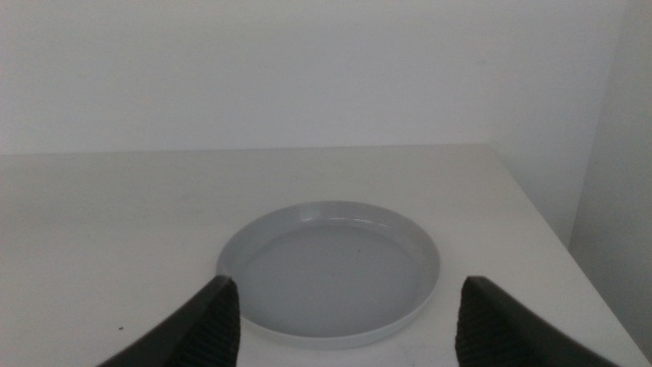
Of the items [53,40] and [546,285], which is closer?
[546,285]

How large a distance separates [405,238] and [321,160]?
0.226 m

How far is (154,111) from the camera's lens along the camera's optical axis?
64.7 cm

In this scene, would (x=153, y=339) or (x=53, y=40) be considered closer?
(x=153, y=339)

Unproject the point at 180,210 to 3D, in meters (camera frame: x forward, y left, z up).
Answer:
(0.513, 0.154, -0.027)

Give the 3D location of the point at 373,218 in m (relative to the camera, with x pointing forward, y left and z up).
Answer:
(0.452, -0.053, -0.032)

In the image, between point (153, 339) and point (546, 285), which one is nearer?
point (153, 339)

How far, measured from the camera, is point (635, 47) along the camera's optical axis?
540 millimetres

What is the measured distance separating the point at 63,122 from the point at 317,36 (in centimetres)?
38.4

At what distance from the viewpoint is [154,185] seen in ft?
1.884

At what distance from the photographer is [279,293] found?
0.375 metres

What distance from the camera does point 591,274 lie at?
632 millimetres

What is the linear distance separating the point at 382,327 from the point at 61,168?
1.726 feet

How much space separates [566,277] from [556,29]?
34.6 cm

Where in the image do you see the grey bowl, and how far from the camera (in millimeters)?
[331,267], 403 millimeters

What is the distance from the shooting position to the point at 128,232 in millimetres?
474

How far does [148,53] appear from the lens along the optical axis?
608mm

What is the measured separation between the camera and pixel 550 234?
439 millimetres
